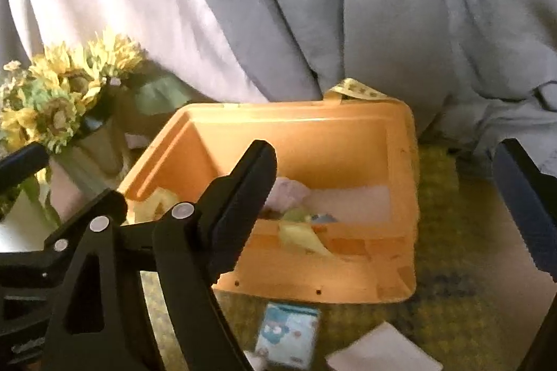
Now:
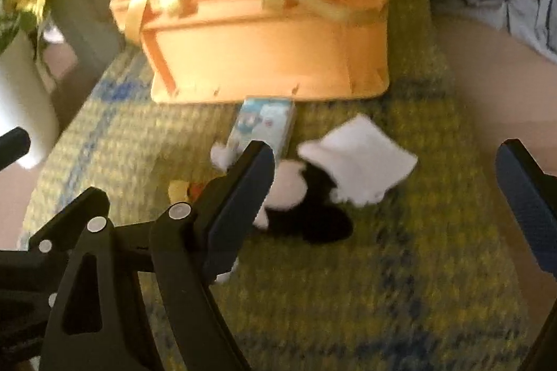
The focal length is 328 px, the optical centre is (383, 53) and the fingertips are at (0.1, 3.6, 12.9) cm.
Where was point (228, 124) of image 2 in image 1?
[252, 319]
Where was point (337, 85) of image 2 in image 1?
[363, 289]
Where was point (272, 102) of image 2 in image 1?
[298, 312]
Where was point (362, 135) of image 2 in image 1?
[388, 343]
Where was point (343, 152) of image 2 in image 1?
[369, 360]
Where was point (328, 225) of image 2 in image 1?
out of view
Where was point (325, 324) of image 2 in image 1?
out of view
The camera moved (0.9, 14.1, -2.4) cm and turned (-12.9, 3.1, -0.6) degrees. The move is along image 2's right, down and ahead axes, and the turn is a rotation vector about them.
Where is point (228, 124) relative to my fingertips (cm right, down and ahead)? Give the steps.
Match in image 1: (252, 319)
Lens distortion: too large to triangulate
Depth ≈ 31.1 cm
Right of the camera ≈ -16.4 cm
Down from the camera ≈ 7.5 cm
From the fingertips = (right, down, depth) − fingertips = (-16.4, 7.5, 31.1) − (0.1, 3.6, 12.9) = (-16.5, 3.9, 18.2) cm
Is that point where the fingertips would close? no
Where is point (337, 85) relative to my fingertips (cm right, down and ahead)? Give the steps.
Match in image 1: (363, 289)
Lens distortion: too large to triangulate
Depth ≈ 33.9 cm
Right of the camera = (x − centre x) × depth / focal length = (337 − 383) × 33.9 / 328 = -4.8 cm
Down from the camera = (y − centre y) × depth / focal length = (85 − 53) × 33.9 / 328 = 3.3 cm
From the fingertips = (right, down, depth) − fingertips = (-4.8, 3.3, 33.9) − (0.1, 3.6, 12.9) = (-4.9, -0.3, 21.0) cm
Is that point where the fingertips would close? no
